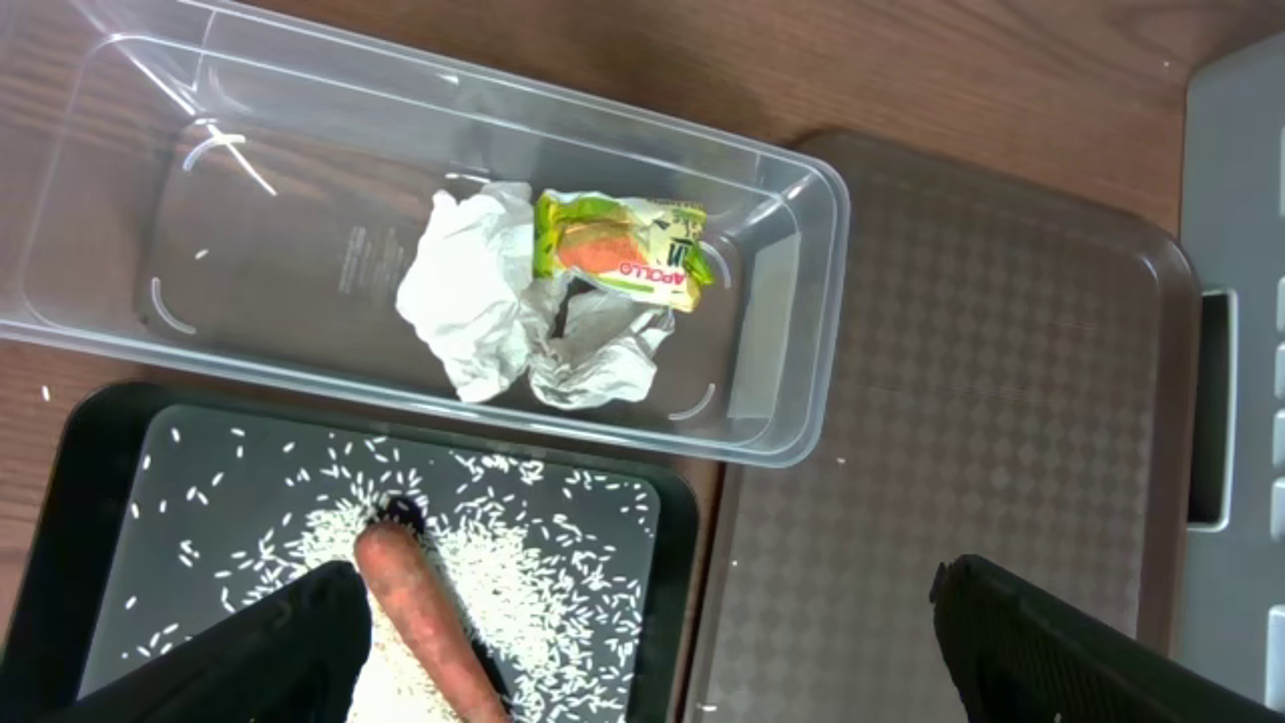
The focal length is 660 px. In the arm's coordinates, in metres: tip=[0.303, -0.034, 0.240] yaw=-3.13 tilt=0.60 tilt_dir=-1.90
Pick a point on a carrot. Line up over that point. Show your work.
Carrot: pixel (398, 575)
Spot straight below the gripper: (534, 478)
Gap right in the image ≈ -0.061 m
Gap up in the image ≈ -0.041 m
Image right, in the arm's axes = (cos(yaw), sin(yaw)) = (cos(-3.13), sin(-3.13)) = (-1.000, -0.012)
Image up, in the arm's axes = (-sin(yaw), cos(yaw)) = (0.012, -1.000)
Move = gap right × image right + gap up × image up = -0.061 × (-1.000, -0.012) + (-0.041) × (0.012, -1.000) = (0.061, 0.042) m
Goal = tip + move = (0.303, -0.034) + (0.061, 0.042) = (0.364, 0.008) m
Length of the move = √(0.061² + 0.042²) = 0.074 m
Lined up before the move (within 0.02 m)? 0.074 ≥ 0.02, so no
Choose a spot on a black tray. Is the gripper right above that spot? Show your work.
Black tray: pixel (55, 633)
Spot straight below the gripper: (534, 478)
Gap right in the image ≈ -0.204 m
Gap up in the image ≈ -0.065 m
Image right, in the arm's axes = (cos(yaw), sin(yaw)) = (cos(-3.13), sin(-3.13)) = (-1.000, -0.012)
Image up, in the arm's axes = (-sin(yaw), cos(yaw)) = (0.012, -1.000)
Move = gap right × image right + gap up × image up = -0.204 × (-1.000, -0.012) + (-0.065) × (0.012, -1.000) = (0.203, 0.067) m
Goal = tip + move = (0.303, -0.034) + (0.203, 0.067) = (0.506, 0.033) m
Length of the move = √(0.203² + 0.067²) = 0.214 m
Lined up (within 0.02 m)? 0.214 ≥ 0.02, so no
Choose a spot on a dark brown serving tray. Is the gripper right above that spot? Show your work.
Dark brown serving tray: pixel (1000, 452)
Spot straight below the gripper: (534, 478)
Gap right in the image ≈ 0.277 m
Gap up in the image ≈ 0.014 m
Image right, in the arm's axes = (cos(yaw), sin(yaw)) = (cos(-3.13), sin(-3.13)) = (-1.000, -0.012)
Image up, in the arm's axes = (-sin(yaw), cos(yaw)) = (0.012, -1.000)
Move = gap right × image right + gap up × image up = 0.277 × (-1.000, -0.012) + 0.014 × (0.012, -1.000) = (-0.277, -0.017) m
Goal = tip + move = (0.303, -0.034) + (-0.277, -0.017) = (0.026, -0.051) m
Length of the move = √((-0.277)² + (-0.017)²) = 0.278 m
Lined up (within 0.02 m)? 0.278 ≥ 0.02, so no
